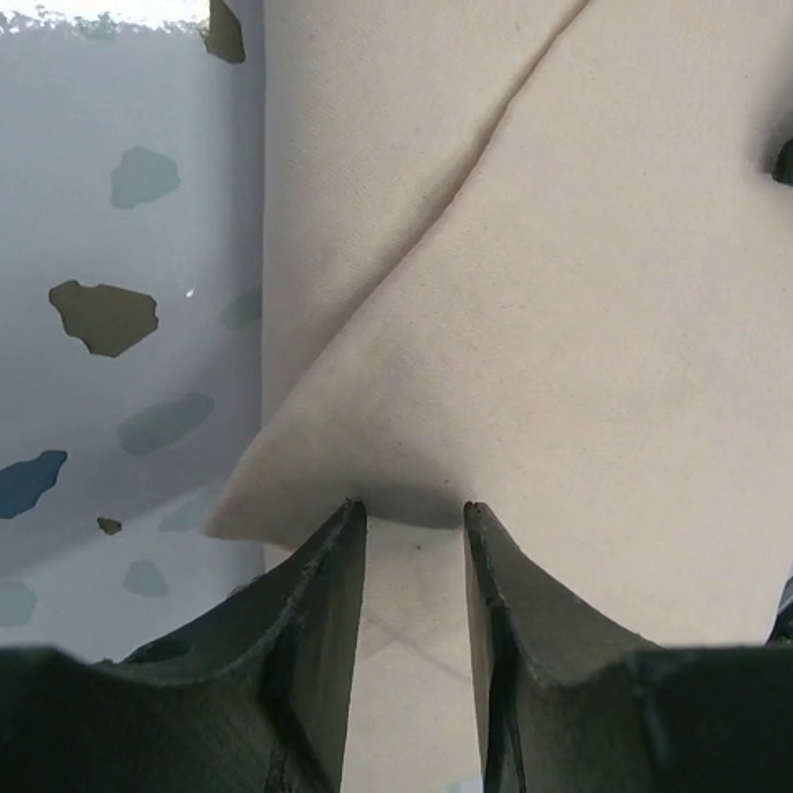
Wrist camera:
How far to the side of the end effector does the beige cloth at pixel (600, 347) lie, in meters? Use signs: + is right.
0.051
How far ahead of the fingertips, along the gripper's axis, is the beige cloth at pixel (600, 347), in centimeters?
5.3
